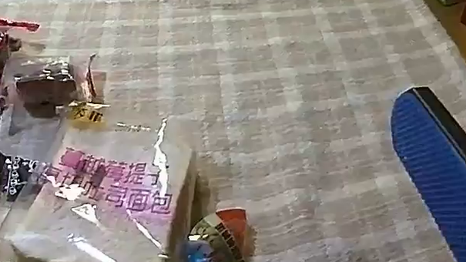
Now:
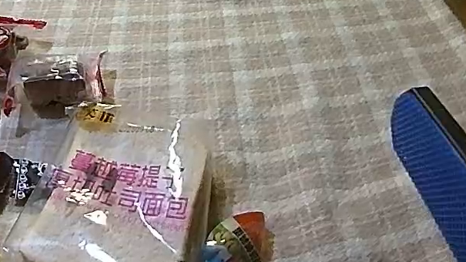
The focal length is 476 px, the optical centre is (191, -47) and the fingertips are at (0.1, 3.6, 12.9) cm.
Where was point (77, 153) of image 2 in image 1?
[67, 151]
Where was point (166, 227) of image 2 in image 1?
[151, 222]
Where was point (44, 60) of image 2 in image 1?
[36, 61]
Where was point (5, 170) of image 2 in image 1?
out of view
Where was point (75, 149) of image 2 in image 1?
[65, 146]
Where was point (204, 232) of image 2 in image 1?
[187, 227]
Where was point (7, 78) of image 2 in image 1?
[0, 78]
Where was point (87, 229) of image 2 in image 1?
[75, 223]
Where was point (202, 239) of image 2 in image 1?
[186, 234]
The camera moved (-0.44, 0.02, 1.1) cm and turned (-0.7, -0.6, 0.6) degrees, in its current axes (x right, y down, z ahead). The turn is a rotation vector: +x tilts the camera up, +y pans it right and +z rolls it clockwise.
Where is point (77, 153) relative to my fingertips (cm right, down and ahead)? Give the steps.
Same point in image 1: (67, 151)
Lens distortion: too large to triangulate
Depth ≈ 24.1 cm
Right of the camera ≈ -6.3 cm
Down from the camera ≈ 11.1 cm
From the fingertips = (right, down, depth) - fingertips = (-6.3, 11.1, 24.1) - (0.1, 3.6, 12.9) = (-6.4, 7.5, 11.2) cm
If I closed now, would that point be between the fingertips? no
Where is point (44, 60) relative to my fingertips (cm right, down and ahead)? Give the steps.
Same point in image 1: (36, 61)
Lens distortion: too large to triangulate
Depth ≈ 31.0 cm
Right of the camera ≈ -10.1 cm
Down from the camera ≈ 7.3 cm
From the fingertips = (right, down, depth) - fingertips = (-10.1, 7.3, 31.0) - (0.1, 3.6, 12.9) = (-10.2, 3.7, 18.1) cm
If I closed now, would that point be between the fingertips? no
